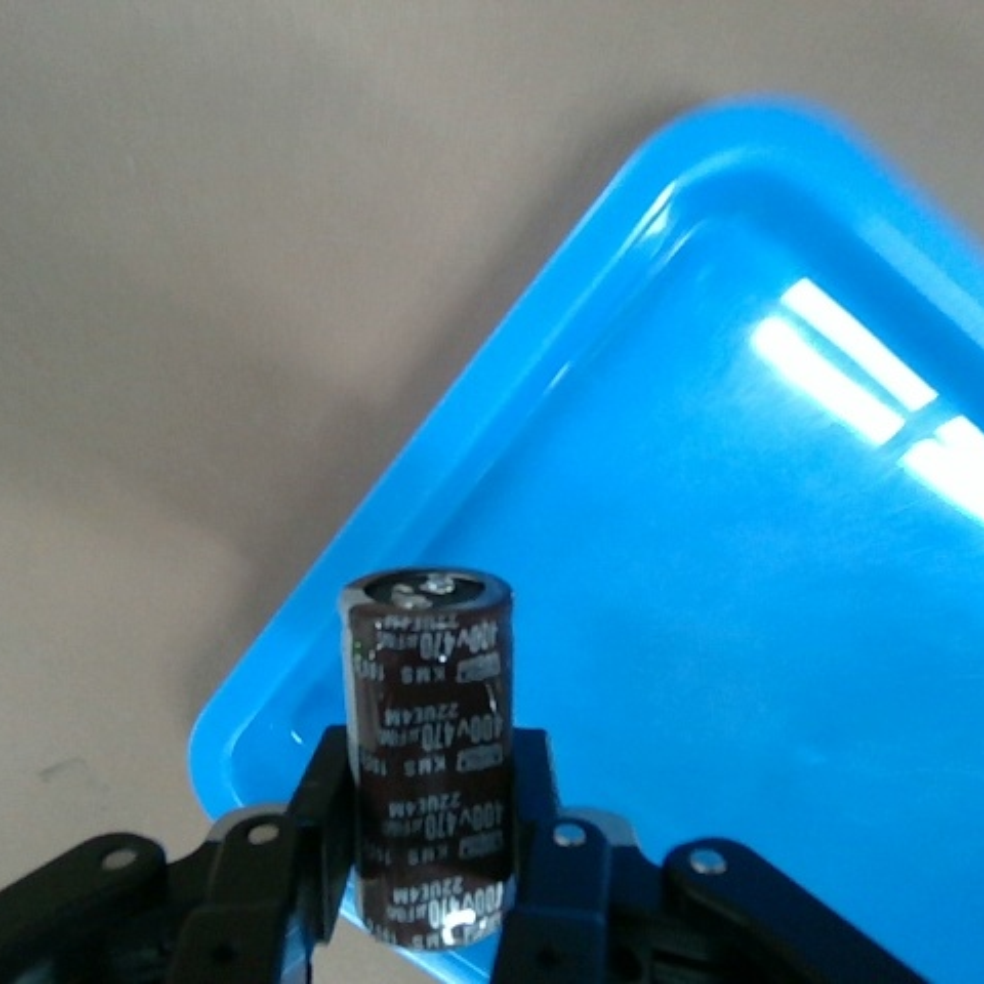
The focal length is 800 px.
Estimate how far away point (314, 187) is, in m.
0.219
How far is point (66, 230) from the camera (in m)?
0.228
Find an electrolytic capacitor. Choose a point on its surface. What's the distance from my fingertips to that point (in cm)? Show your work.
Where the fingertips would meet: at (434, 801), depth ~ 16.4 cm
Electrolytic capacitor: at (427, 710), depth ~ 13.4 cm
Ahead = object depth - fingertip depth = 13.4 - 16.4 = -3.0 cm
Right of the fingertips ~ 0.1 cm
Down from the fingertips ~ -2.7 cm
Straight-line distance = sqrt(ahead**2 + right**2 + down**2) = sqrt((-3.0)**2 + 0.1**2 + (-2.7)**2) = 4.0 cm
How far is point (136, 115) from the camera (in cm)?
21.7
